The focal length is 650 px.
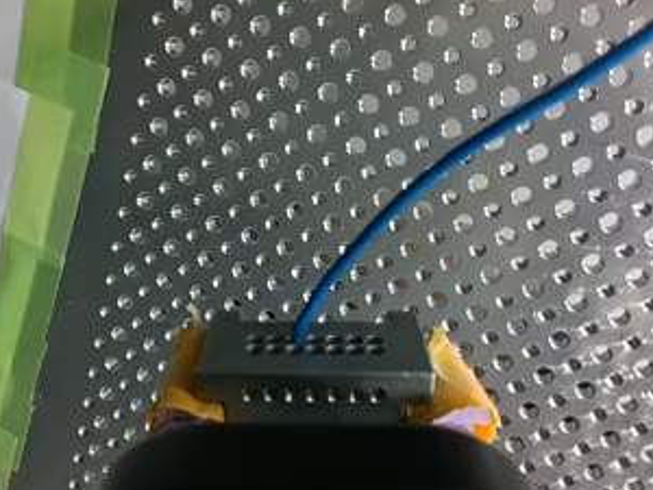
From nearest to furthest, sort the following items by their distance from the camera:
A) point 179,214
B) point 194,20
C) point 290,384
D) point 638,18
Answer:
point 290,384 < point 638,18 < point 194,20 < point 179,214

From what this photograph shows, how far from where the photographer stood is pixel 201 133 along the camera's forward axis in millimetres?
332

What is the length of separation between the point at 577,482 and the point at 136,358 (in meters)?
0.245

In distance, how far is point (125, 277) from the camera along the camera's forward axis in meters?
0.358

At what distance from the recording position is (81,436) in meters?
0.391

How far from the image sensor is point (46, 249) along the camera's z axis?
0.364 m

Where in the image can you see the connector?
[316, 358]

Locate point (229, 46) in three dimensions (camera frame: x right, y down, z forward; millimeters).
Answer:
(-47, -95, 316)

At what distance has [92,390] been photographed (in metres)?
0.381

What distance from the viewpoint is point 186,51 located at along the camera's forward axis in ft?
1.053

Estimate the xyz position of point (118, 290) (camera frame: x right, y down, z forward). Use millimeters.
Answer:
(-116, 25, 361)

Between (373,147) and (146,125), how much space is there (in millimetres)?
117

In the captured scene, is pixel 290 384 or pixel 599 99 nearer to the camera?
pixel 290 384

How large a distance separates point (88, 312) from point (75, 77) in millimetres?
129

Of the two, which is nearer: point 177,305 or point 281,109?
point 281,109

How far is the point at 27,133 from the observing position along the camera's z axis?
0.349 m

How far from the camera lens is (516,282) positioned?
0.315 meters

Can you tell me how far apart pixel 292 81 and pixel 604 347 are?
0.642 feet
